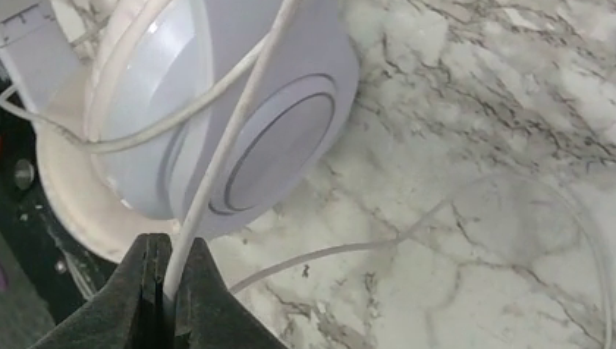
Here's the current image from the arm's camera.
1. How far away does the spot at pixel [549, 145] sit from the point where this was shot?
A. 197 millimetres B. 371 millimetres
B. 371 millimetres
2. Which is closer to the camera if you compare the spot at pixel [283, 25] and the spot at pixel [480, 93]?
A. the spot at pixel [480, 93] B. the spot at pixel [283, 25]
B. the spot at pixel [283, 25]
3. Which one is less deep in the scene, the spot at pixel [346, 316] or the spot at pixel [277, 156]?
A. the spot at pixel [277, 156] B. the spot at pixel [346, 316]
A. the spot at pixel [277, 156]
4. The spot at pixel [229, 106] nearer to the lens than the spot at pixel [211, 339]?
A. No B. Yes
A. No
5. The spot at pixel [549, 145] and the spot at pixel [277, 156]: distance?
A. 122 millimetres B. 239 millimetres C. 918 millimetres D. 469 millimetres
B. 239 millimetres
